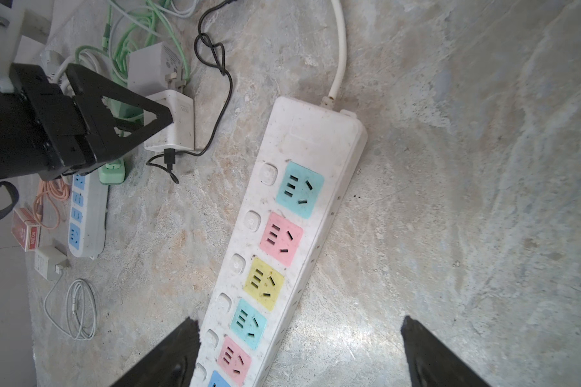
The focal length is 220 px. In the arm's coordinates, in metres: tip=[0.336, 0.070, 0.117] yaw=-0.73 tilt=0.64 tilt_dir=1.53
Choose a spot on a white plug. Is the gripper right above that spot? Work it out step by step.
White plug: pixel (178, 117)
Going straight down, the gripper lands at: (353, 269)
Offset right in the image ≈ -0.197 m
Offset up in the image ≈ 0.150 m
Image right, in the arm's axes = (cos(yaw), sin(yaw)) = (cos(-0.73), sin(-0.73)) = (0.745, -0.667)
Image up, in the arm's axes = (-sin(yaw), cos(yaw)) = (0.667, 0.745)
Move = offset right × image right + offset up × image up = -0.197 × (0.745, -0.667) + 0.150 × (0.667, 0.745) = (-0.047, 0.243) m
New position = tip + move = (0.336, 0.070) + (-0.047, 0.243) = (0.289, 0.313) m
Length of the move = √((-0.047)² + 0.243²) = 0.248 m
Lined up (within 0.02 m)? 0.248 ≥ 0.02, so no
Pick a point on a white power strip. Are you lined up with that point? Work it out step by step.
White power strip: pixel (301, 140)
Going straight down, the gripper lands at: (353, 269)
Offset right in the image ≈ -0.034 m
Offset up in the image ≈ 0.101 m
Image right, in the arm's axes = (cos(yaw), sin(yaw)) = (cos(-0.73), sin(-0.73)) = (0.745, -0.667)
Image up, in the arm's axes = (-sin(yaw), cos(yaw)) = (0.667, 0.745)
Move = offset right × image right + offset up × image up = -0.034 × (0.745, -0.667) + 0.101 × (0.667, 0.745) = (0.042, 0.098) m
New position = tip + move = (0.336, 0.070) + (0.042, 0.098) = (0.378, 0.168) m
Length of the move = √(0.042² + 0.098²) = 0.107 m
Lined up (within 0.02 m)? 0.107 ≥ 0.02, so no
